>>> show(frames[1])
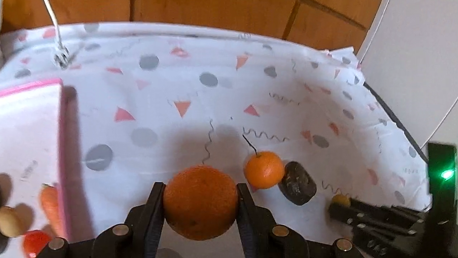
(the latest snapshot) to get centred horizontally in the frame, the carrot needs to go right.
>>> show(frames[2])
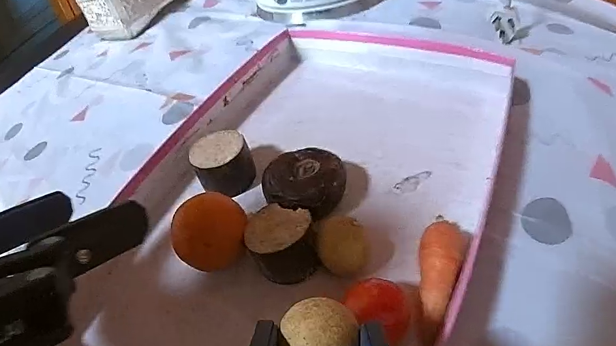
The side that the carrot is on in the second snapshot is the right.
